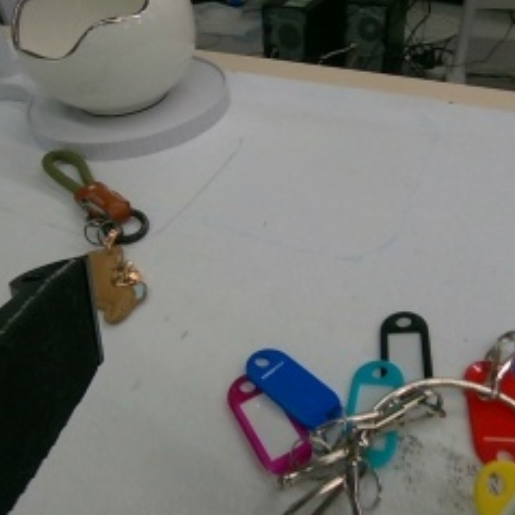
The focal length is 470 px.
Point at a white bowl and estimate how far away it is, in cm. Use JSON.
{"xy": [102, 44], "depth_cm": 30.4}
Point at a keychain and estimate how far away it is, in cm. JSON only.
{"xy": [120, 286], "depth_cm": 24.6}
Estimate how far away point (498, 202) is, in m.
0.284
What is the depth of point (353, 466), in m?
0.169
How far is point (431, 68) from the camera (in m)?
1.842
